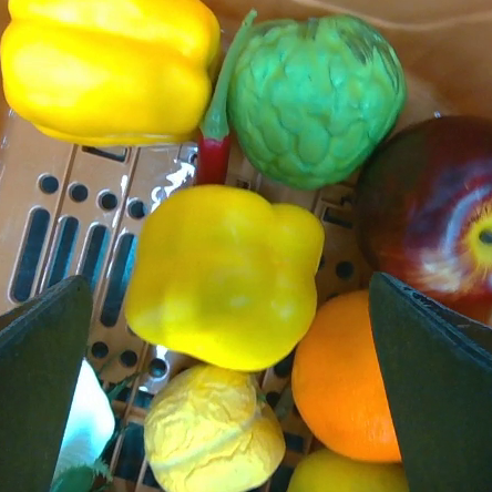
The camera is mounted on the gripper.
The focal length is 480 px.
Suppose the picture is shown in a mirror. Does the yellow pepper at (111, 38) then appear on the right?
yes
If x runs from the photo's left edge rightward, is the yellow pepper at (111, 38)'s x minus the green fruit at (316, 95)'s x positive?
no
